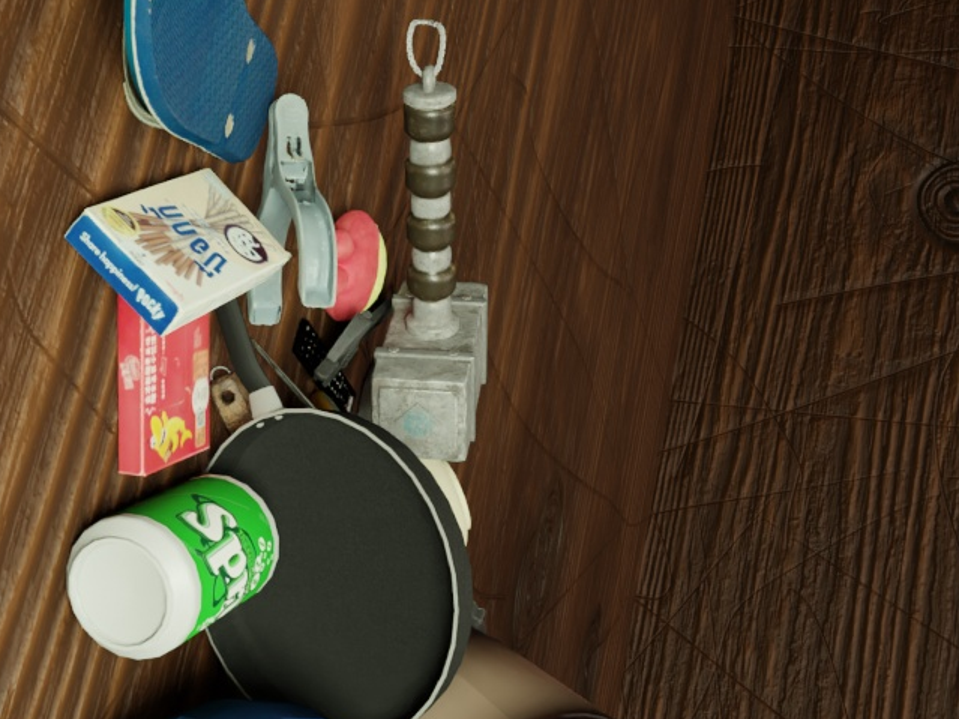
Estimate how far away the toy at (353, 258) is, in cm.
112.6
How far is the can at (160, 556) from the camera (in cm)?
86.0
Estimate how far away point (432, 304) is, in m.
1.029
